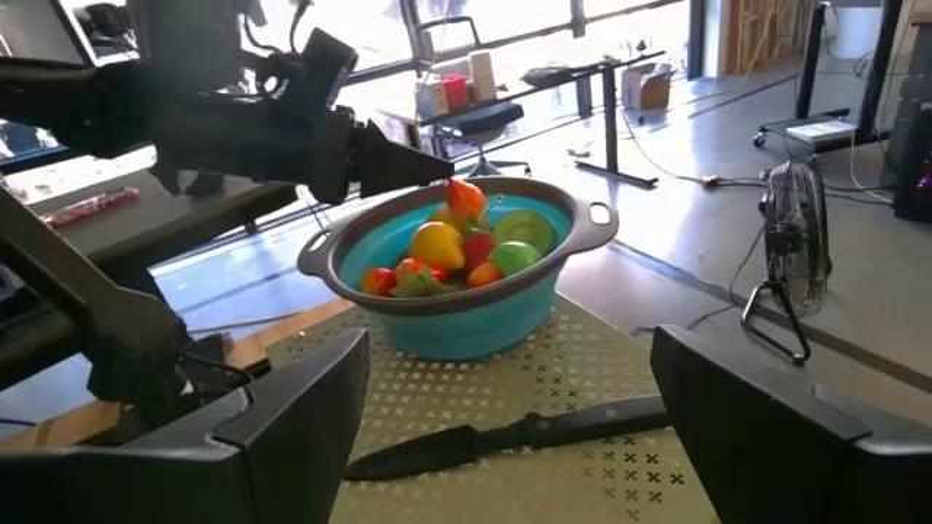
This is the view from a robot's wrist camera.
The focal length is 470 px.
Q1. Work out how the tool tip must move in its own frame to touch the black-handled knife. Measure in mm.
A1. 27 mm to the left, 145 mm down, 124 mm forward

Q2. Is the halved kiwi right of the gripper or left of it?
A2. Right

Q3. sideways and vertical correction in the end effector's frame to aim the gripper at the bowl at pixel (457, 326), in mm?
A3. 22 mm to the left, 90 mm down

